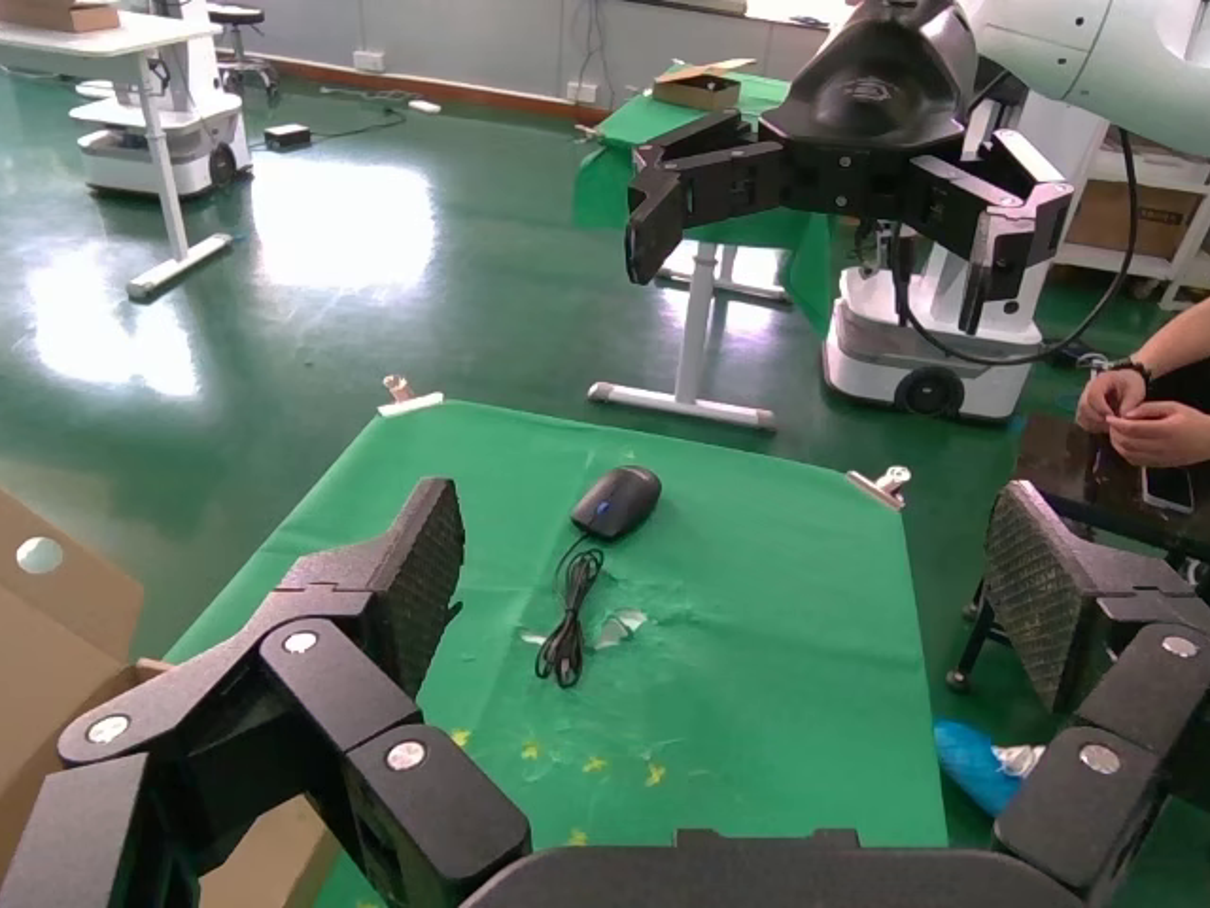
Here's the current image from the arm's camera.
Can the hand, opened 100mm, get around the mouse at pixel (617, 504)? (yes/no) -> yes
